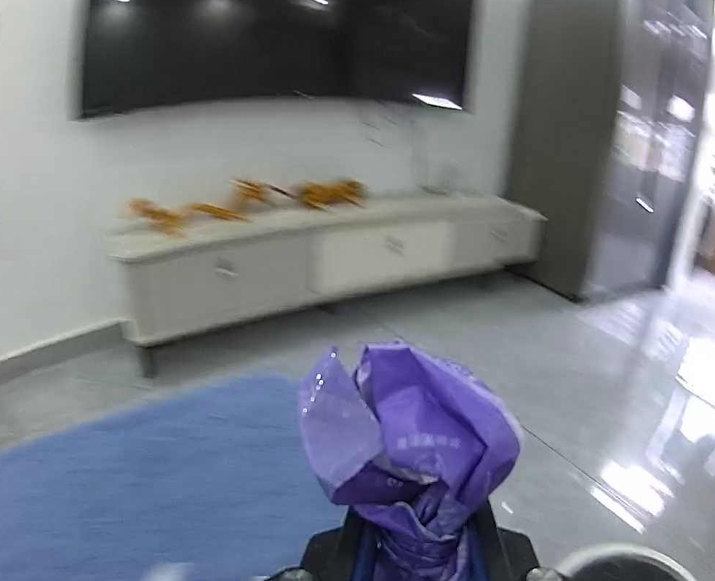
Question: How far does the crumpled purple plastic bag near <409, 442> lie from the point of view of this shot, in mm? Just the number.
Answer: 90

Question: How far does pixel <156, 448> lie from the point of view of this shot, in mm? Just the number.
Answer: 392

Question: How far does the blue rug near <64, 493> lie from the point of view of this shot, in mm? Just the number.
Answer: 328

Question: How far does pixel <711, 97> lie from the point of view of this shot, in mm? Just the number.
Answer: 1890

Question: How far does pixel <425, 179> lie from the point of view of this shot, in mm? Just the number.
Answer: 1997

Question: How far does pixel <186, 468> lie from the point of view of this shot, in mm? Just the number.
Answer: 372

